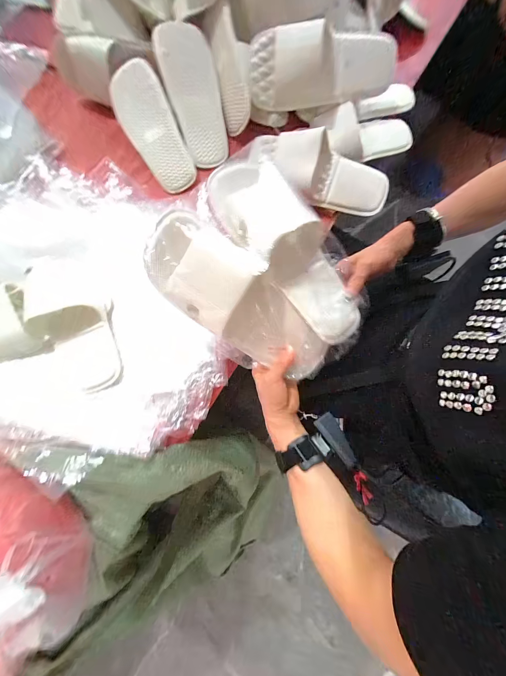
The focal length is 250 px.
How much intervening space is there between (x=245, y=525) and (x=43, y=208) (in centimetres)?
92.7

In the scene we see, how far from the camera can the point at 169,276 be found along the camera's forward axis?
30.5 centimetres

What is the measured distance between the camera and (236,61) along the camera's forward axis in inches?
17.57

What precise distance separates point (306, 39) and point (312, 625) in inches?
56.22

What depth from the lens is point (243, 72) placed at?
451 mm

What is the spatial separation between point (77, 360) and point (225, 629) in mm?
931

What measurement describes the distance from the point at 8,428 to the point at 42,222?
1.123 feet

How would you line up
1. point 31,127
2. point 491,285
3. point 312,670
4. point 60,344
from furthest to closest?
point 312,670 > point 31,127 > point 60,344 > point 491,285

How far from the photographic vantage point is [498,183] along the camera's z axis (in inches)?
12.46

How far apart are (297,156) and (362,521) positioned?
564 millimetres

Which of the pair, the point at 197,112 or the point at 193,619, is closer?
the point at 197,112

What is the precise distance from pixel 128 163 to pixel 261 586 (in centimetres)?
118.9

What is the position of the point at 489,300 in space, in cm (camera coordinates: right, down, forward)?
(18.3, -2.9, 19.4)

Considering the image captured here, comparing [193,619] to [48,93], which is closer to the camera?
[48,93]

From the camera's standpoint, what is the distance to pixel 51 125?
1.697 feet

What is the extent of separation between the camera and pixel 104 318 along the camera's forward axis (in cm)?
41.5

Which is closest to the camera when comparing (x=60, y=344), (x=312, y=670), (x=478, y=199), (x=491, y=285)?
(x=491, y=285)

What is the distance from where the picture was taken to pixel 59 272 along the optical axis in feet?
1.39

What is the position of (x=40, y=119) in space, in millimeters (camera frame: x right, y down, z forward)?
(-433, -443, 511)

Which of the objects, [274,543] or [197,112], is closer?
[197,112]

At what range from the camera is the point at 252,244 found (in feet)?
0.99

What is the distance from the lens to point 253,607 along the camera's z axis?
30.12 inches

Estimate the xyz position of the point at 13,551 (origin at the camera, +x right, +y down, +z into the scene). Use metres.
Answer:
(-0.272, 0.242, 0.285)
